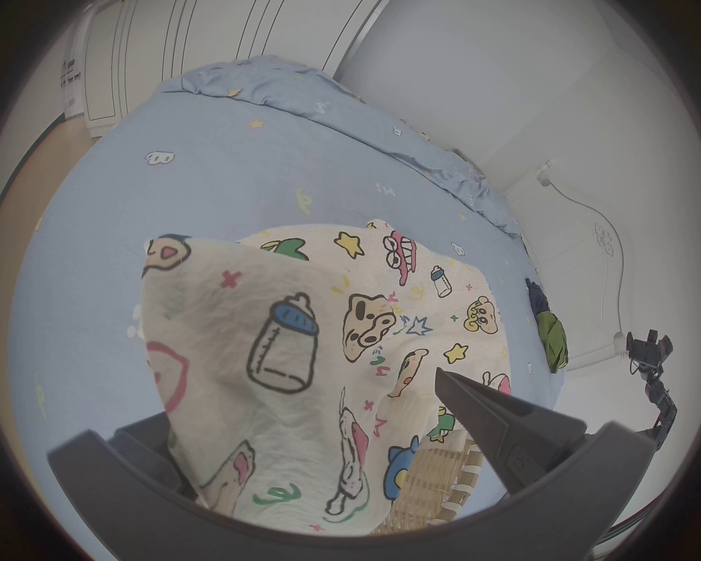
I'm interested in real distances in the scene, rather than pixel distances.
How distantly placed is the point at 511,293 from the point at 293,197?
2.329 ft

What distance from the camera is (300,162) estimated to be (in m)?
0.29

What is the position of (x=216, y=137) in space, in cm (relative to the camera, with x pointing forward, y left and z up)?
(23.5, 23.0, 24.7)

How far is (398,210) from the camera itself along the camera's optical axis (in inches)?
14.31

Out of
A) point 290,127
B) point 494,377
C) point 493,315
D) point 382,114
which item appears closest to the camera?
point 494,377

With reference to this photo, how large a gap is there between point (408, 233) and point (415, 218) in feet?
0.23

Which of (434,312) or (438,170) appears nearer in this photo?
(434,312)

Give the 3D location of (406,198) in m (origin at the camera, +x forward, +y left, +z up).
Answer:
(0.407, -0.132, 0.191)

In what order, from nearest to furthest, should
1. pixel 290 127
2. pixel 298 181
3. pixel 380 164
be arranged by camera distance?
pixel 298 181 → pixel 290 127 → pixel 380 164

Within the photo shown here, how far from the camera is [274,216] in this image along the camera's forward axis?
0.738 ft

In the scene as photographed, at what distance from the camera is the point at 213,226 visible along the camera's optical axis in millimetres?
183

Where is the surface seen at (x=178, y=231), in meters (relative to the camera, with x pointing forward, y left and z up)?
(0.162, 0.190, 0.055)

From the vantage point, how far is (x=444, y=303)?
180 millimetres

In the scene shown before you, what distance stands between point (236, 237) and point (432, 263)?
0.21 metres

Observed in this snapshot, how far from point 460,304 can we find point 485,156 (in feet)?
7.00

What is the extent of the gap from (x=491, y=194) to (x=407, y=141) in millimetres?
616

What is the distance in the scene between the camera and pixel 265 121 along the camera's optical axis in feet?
1.01

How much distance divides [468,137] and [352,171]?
174.5 cm

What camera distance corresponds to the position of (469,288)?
0.19 m

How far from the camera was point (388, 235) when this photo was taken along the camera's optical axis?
155 millimetres

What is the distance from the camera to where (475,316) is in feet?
0.57

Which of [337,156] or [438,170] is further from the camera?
[438,170]
